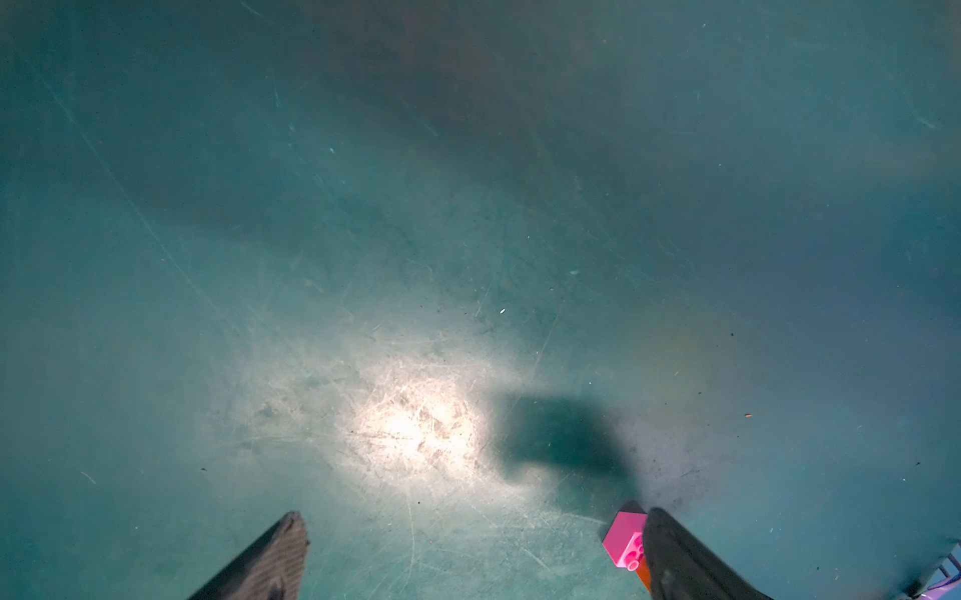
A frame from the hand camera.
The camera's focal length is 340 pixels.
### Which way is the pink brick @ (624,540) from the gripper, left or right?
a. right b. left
a. right

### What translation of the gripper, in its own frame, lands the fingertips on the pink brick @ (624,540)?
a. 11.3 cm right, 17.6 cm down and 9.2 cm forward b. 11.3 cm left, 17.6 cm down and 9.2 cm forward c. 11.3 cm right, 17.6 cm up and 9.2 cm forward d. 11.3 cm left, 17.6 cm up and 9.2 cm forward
a. 11.3 cm right, 17.6 cm down and 9.2 cm forward

